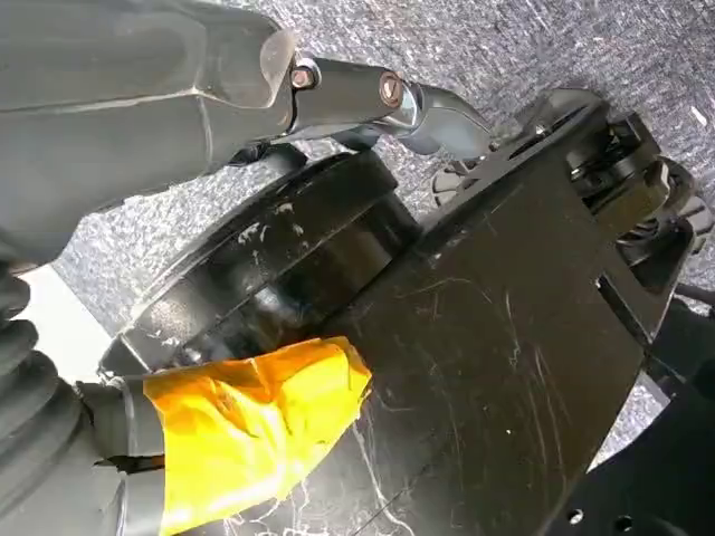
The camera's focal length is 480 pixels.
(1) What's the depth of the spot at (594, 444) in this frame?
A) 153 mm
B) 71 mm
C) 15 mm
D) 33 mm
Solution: A)
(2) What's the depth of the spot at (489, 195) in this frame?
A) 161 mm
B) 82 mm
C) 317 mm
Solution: A)
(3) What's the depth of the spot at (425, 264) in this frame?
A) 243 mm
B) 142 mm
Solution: B)
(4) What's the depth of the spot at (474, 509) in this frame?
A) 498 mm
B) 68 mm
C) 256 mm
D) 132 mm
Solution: D)
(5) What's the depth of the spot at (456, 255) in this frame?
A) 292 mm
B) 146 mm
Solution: B)
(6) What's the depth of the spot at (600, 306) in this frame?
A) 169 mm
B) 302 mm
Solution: A)
